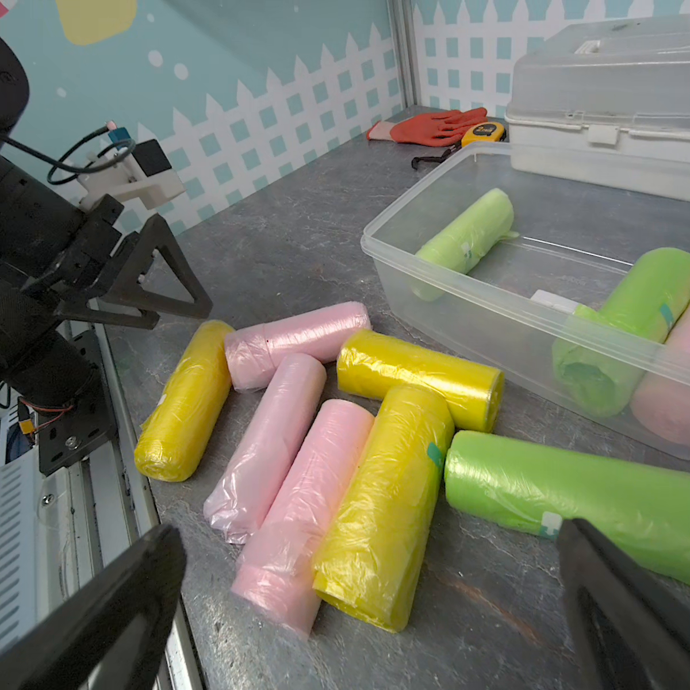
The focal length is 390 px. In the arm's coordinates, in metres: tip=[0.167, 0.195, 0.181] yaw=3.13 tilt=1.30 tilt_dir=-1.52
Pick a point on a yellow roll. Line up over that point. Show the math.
Yellow roll: pixel (369, 556)
Where the gripper would land: (436, 681)
Error right in the image ≈ -0.025 m
Error up in the image ≈ 0.043 m
Image right, in the arm's axes = (cos(yaw), sin(yaw)) = (cos(3.13), sin(3.13)) = (-1.000, 0.012)
Image up, in the arm's axes = (-sin(yaw), cos(yaw)) = (-0.012, -1.000)
Move = error right · image right + error up · image up = -0.025 · (-1.000, 0.012) + 0.043 · (-0.012, -1.000) = (0.024, -0.043) m
Target = tip + move = (0.167, 0.195) + (0.024, -0.043) = (0.191, 0.152) m
Distance to move = √(0.024² + (-0.043)²) = 0.049 m
Lined up before moving (within 0.02 m)? 0.049 ≥ 0.02, so no
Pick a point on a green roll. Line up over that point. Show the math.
Green roll: pixel (526, 485)
Where the gripper would land: (436, 681)
Error right in the image ≈ 0.067 m
Error up in the image ≈ 0.077 m
Image right, in the arm's axes = (cos(yaw), sin(yaw)) = (cos(3.13), sin(3.13)) = (-1.000, 0.012)
Image up, in the arm's axes = (-sin(yaw), cos(yaw)) = (-0.012, -1.000)
Move = error right · image right + error up · image up = 0.067 · (-1.000, 0.012) + 0.077 · (-0.012, -1.000) = (-0.068, -0.076) m
Target = tip + move = (0.167, 0.195) + (-0.068, -0.076) = (0.099, 0.119) m
Distance to move = √((-0.068)² + (-0.076)²) = 0.102 m
Lined up before moving (within 0.02 m)? 0.102 ≥ 0.02, so no
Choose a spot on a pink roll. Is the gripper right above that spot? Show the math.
Pink roll: pixel (238, 501)
Where the gripper would land: (436, 681)
Error right in the image ≈ -0.116 m
Error up in the image ≈ 0.083 m
Image right, in the arm's axes = (cos(yaw), sin(yaw)) = (cos(3.13), sin(3.13)) = (-1.000, 0.012)
Image up, in the arm's axes = (-sin(yaw), cos(yaw)) = (-0.012, -1.000)
Move = error right · image right + error up · image up = -0.116 · (-1.000, 0.012) + 0.083 · (-0.012, -1.000) = (0.115, -0.084) m
Target = tip + move = (0.167, 0.195) + (0.115, -0.084) = (0.282, 0.111) m
Distance to move = √(0.115² + (-0.084)²) = 0.142 m
Lined up (within 0.02 m)? 0.142 ≥ 0.02, so no
